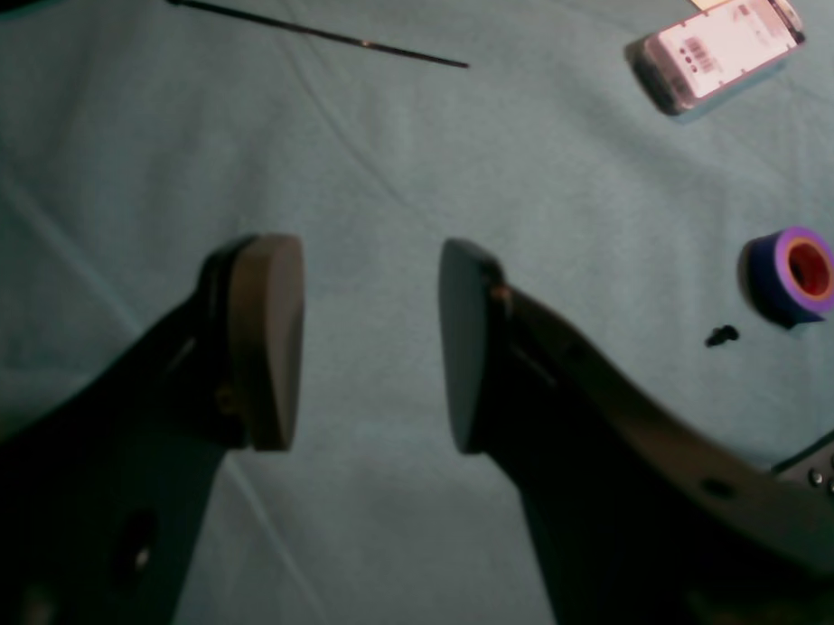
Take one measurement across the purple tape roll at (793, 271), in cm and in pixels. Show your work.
Physical span ≈ 5.3 cm
Edges: (779, 232), (809, 322)
Span in the image = √((809 − 779)² + (322 − 232)²) = 95 px
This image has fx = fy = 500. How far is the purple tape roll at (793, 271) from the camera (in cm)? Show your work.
Distance = focal length × physical span / span in the image = 500 × 5.3 / 95 = 27.9 cm
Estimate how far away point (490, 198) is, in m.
0.250
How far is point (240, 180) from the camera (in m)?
0.216
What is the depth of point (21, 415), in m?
0.175
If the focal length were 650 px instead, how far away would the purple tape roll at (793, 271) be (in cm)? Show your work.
Distance = focal length × physical span / span in the image = 650 × 5.3 / 95 = 36.3 cm
